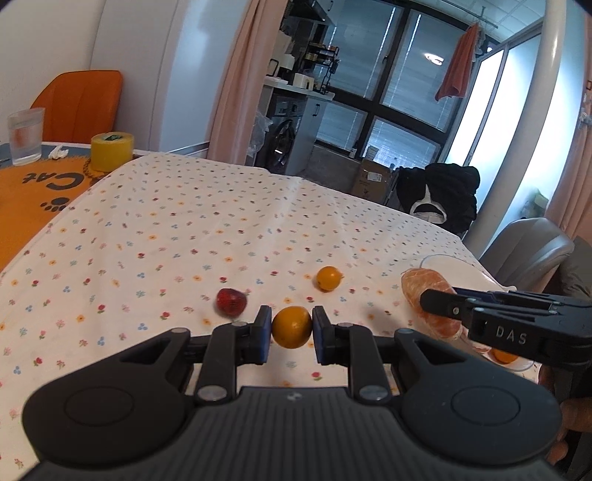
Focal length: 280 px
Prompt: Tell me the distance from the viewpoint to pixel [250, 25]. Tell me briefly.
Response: Somewhere near 87 centimetres.

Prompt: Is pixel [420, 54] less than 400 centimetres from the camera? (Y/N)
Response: Y.

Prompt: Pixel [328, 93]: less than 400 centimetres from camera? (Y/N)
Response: Y.

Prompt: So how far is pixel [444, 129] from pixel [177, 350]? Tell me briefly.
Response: Just about 292 centimetres.

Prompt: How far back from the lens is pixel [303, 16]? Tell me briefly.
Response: Close to 169 centimetres.

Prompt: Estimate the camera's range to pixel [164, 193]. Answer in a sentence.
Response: The camera is 35 centimetres from pixel [164, 193].

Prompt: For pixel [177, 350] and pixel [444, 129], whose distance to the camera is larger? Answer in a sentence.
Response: I think pixel [444, 129].

